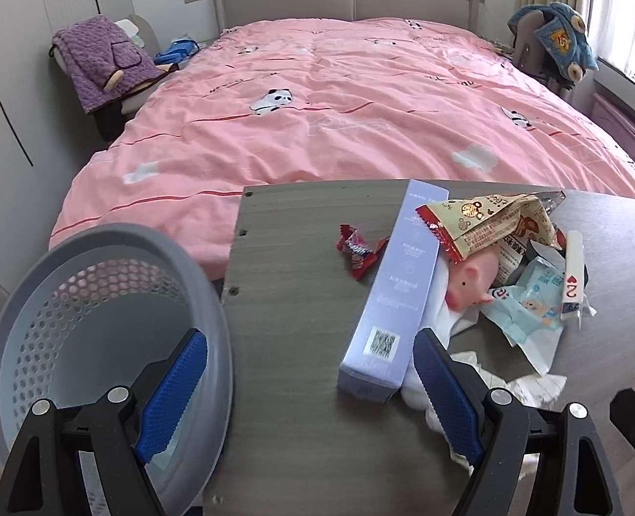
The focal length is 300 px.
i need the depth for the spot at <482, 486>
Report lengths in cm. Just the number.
4.1
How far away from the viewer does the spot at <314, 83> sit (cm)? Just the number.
63.4
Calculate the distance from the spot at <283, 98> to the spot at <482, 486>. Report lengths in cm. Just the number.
65.2
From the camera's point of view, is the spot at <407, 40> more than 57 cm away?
yes
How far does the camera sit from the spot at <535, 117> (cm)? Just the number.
53.3
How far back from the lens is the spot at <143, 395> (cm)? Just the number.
7.0
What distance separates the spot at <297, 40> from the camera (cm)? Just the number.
104.9
